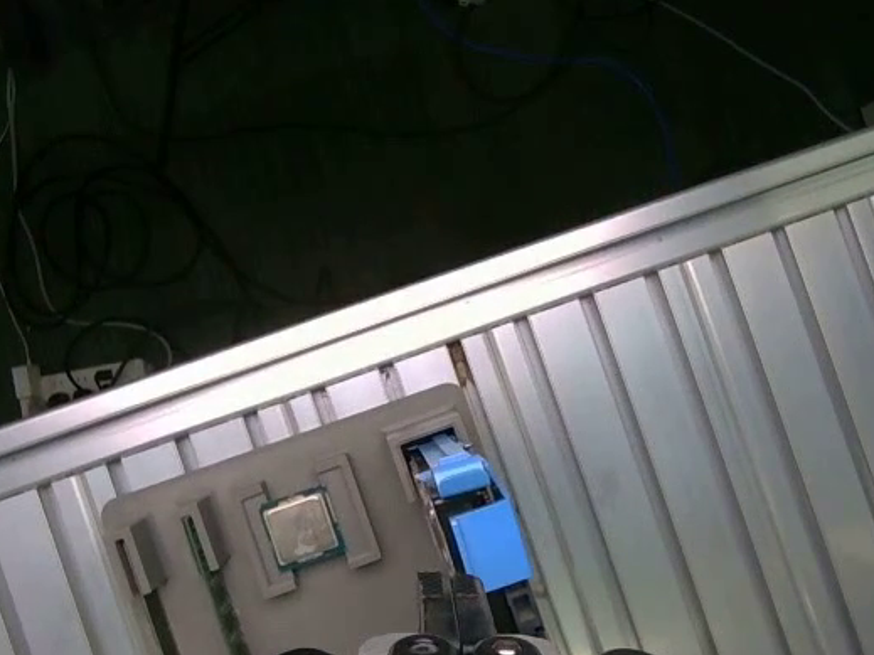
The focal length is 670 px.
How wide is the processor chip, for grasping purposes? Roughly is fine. Roughly 3 centimeters.
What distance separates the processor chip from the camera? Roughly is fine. 35 centimeters.
